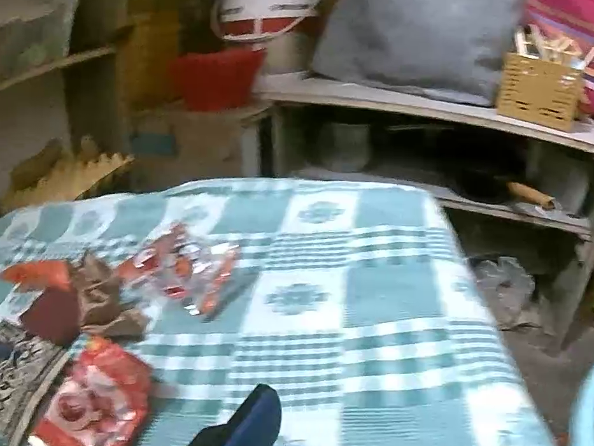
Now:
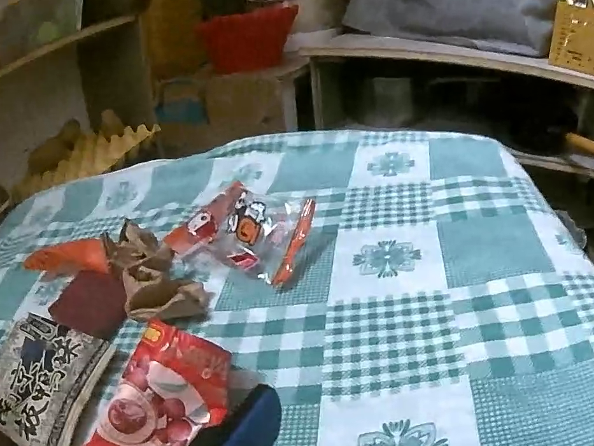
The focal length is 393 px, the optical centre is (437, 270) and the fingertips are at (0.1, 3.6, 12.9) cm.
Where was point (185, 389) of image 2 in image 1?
[114, 391]
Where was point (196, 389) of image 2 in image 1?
[122, 392]
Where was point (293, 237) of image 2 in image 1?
[218, 275]
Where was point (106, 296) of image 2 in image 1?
[66, 311]
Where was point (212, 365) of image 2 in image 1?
[136, 374]
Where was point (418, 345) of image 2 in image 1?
[306, 375]
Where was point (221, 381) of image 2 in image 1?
[142, 388]
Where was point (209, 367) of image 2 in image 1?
[133, 376]
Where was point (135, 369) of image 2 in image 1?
[78, 371]
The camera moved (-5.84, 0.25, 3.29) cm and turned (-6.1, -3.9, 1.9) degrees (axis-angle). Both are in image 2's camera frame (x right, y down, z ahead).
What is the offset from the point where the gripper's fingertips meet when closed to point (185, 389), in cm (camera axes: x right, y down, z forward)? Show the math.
In image 1: (114, 391)
Lens distortion: too large to triangulate
Estimated depth ≈ 15.3 cm
Right of the camera ≈ -12.1 cm
Down from the camera ≈ 5.7 cm
From the fingertips = (right, down, depth) − fingertips = (-12.1, 5.7, 15.3) − (0.1, 3.6, 12.9) = (-12.2, 2.1, 2.4) cm
Between the fingers? no
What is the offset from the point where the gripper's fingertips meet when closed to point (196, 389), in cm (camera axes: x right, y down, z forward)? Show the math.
In image 1: (122, 392)
Lens distortion: too large to triangulate
Estimated depth ≈ 15.7 cm
Right of the camera ≈ -11.7 cm
Down from the camera ≈ 5.8 cm
From the fingertips = (right, down, depth) − fingertips = (-11.7, 5.8, 15.7) − (0.1, 3.6, 12.9) = (-11.8, 2.2, 2.8) cm
Between the fingers? no
